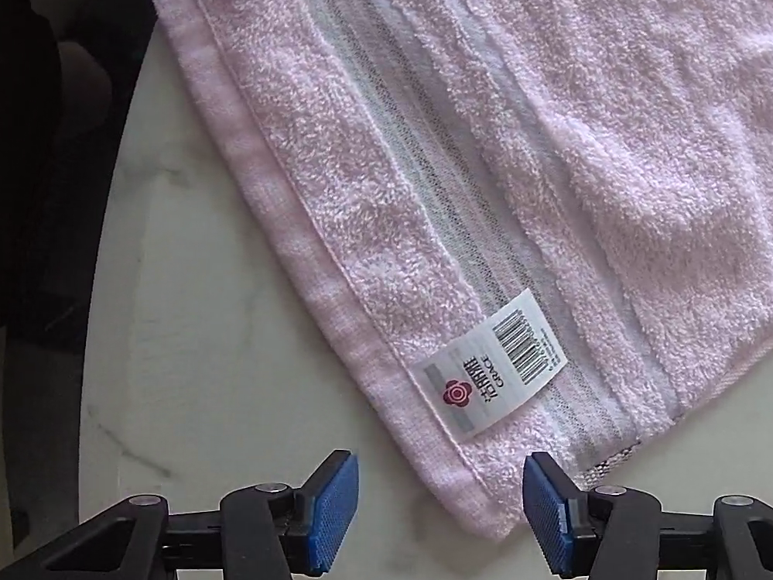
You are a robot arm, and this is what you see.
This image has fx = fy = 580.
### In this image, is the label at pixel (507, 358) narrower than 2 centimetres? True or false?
false

